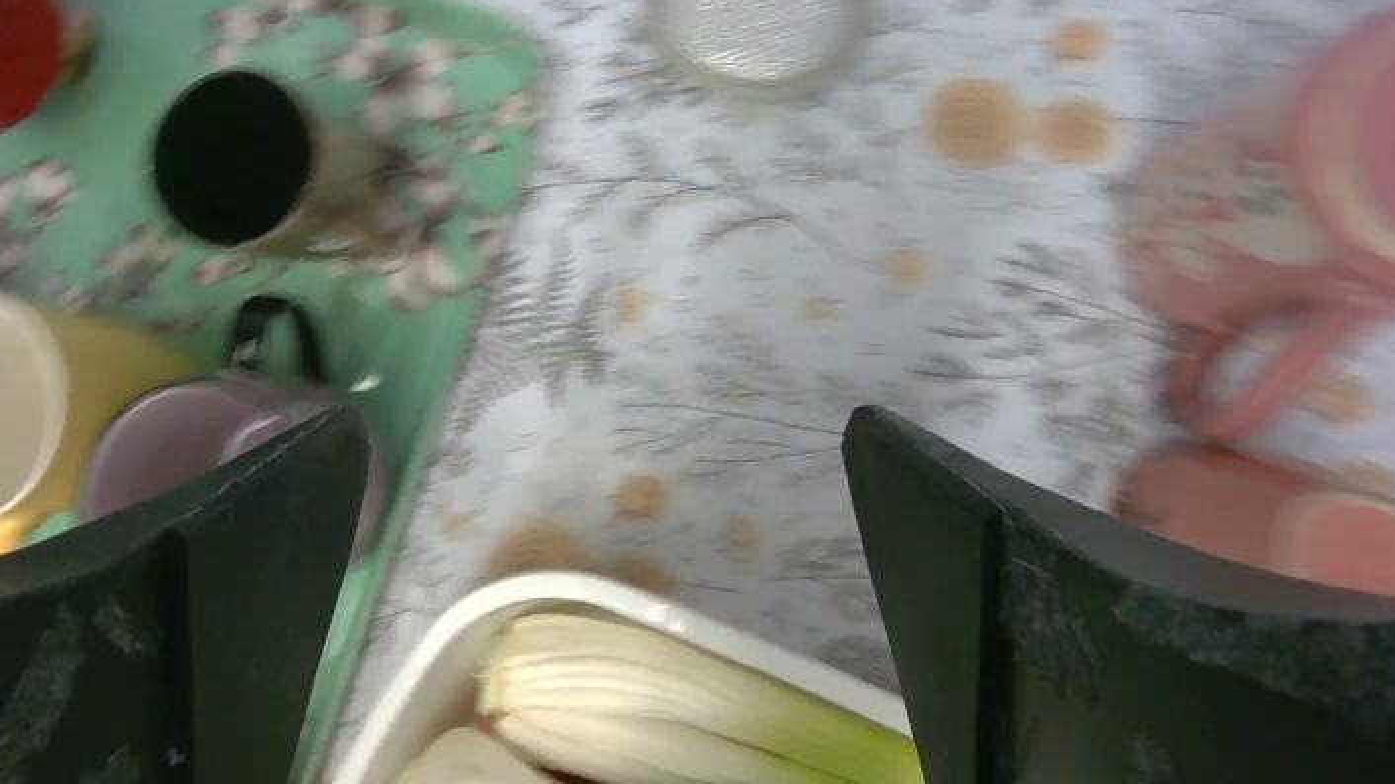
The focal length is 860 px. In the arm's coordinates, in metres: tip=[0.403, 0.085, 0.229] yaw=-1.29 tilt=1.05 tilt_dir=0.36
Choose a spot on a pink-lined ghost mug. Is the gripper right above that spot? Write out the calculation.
Pink-lined ghost mug: at (1283, 206)
Where the gripper would land: (679, 448)
Gap right in the image: about 0.181 m
Gap up in the image: about 0.065 m
Image right, in the arm's axes = (cos(yaw), sin(yaw)) = (cos(-1.29), sin(-1.29)) = (0.277, -0.961)
Image up, in the arm's axes = (-sin(yaw), cos(yaw)) = (0.961, 0.277)
Move = gap right * image right + gap up * image up = 0.181 * (0.277, -0.961) + 0.065 * (0.961, 0.277) = (0.113, -0.156) m
Goal = tip + move = (0.403, 0.085) + (0.113, -0.156) = (0.516, -0.071) m
Distance to move = sqrt(0.113^2 + (-0.156)^2) = 0.193 m
Lined up (within 0.02 m)? 0.193 >= 0.02, so no
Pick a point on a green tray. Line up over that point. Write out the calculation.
Green tray: at (22, 212)
Where the gripper would land: (679, 448)
Gap right in the image: about -0.316 m
Gap up in the image: about 0.116 m
Image right, in the arm's axes = (cos(yaw), sin(yaw)) = (cos(-1.29), sin(-1.29)) = (0.277, -0.961)
Image up, in the arm's axes = (-sin(yaw), cos(yaw)) = (0.961, 0.277)
Move = gap right * image right + gap up * image up = -0.316 * (0.277, -0.961) + 0.116 * (0.961, 0.277) = (0.024, 0.336) m
Goal = tip + move = (0.403, 0.085) + (0.024, 0.336) = (0.427, 0.421) m
Distance to move = sqrt(0.024^2 + 0.336^2) = 0.337 m
Lined up to begin with (within 0.02 m)? 0.337 >= 0.02, so no
